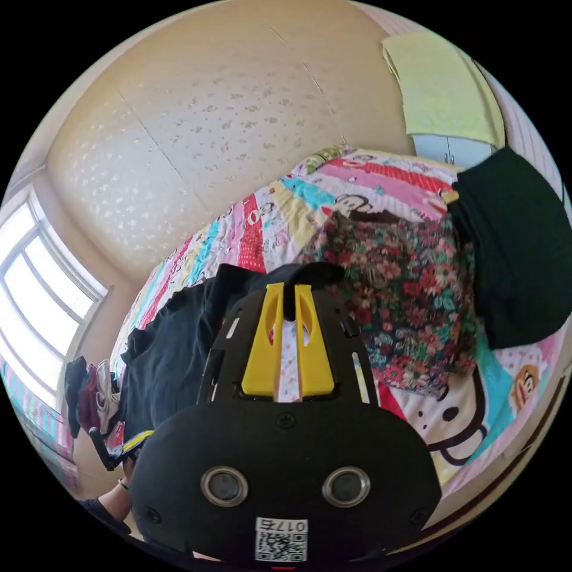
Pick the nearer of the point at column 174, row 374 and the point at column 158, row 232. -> the point at column 174, row 374
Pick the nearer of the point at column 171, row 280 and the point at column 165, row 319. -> the point at column 165, row 319
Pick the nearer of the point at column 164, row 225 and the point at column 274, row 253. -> the point at column 274, row 253
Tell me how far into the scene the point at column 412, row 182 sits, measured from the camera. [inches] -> 17.6 inches
